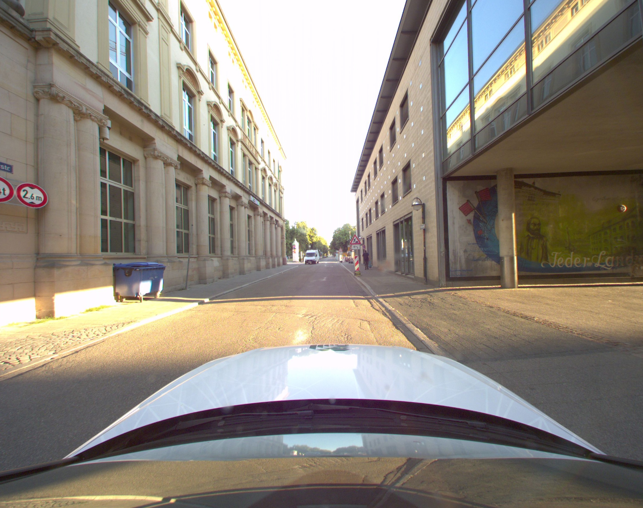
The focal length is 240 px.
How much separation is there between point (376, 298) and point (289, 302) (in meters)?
3.06

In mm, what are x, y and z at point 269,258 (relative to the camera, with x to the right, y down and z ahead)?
(-6478, 617, 27674)

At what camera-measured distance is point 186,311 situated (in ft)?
23.9

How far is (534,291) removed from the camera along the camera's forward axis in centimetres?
762

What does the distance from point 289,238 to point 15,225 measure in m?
69.3

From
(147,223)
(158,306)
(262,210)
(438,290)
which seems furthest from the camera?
(262,210)

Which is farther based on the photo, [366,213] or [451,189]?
[366,213]

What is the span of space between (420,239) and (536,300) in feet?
17.1

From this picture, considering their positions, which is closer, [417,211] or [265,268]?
[417,211]

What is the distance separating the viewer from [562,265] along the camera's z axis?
9.18 metres

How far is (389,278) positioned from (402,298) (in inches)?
215

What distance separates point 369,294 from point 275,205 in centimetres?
2644

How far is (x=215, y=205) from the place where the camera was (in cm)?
1640

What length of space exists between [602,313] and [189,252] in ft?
44.3

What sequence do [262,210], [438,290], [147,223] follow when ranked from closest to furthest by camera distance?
1. [438,290]
2. [147,223]
3. [262,210]

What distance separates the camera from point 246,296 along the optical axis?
954 centimetres

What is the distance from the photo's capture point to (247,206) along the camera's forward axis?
68.5 feet

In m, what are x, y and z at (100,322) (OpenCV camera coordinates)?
(-5.55, 1.69, 5.92)

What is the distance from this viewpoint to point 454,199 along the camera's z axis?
9267 mm

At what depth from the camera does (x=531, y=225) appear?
9.21m

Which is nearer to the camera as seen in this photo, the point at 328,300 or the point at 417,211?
the point at 328,300

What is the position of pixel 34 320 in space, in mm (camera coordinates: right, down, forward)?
(-7229, 1669, 5963)

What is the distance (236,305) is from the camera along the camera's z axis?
7855 mm
